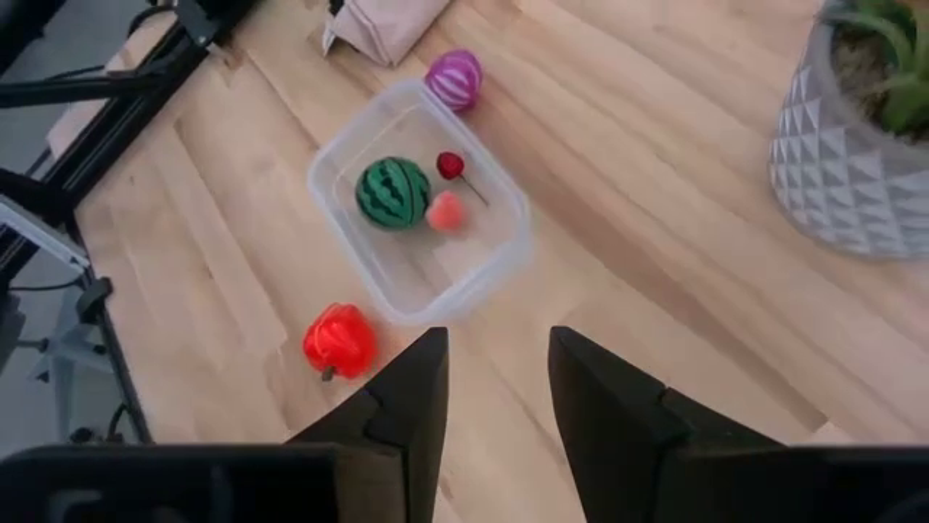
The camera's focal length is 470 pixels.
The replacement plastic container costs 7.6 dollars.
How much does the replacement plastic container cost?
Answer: It costs 7.6 dollars.
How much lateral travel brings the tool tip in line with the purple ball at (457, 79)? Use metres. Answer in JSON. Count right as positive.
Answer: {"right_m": -0.015}
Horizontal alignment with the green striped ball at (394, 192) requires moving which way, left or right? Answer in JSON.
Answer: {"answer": "left"}
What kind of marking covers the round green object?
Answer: Stripes
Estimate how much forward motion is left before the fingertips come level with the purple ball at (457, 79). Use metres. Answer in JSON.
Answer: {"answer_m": 0.332}
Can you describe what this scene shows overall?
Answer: A black gripper is over a light wooden table holding a clear plastic container with a few small toy fruits in it. A red toy pepper and a purple striped object sit outside the container. A potted plant stands to the right, and dark metal framing is visible on the left.
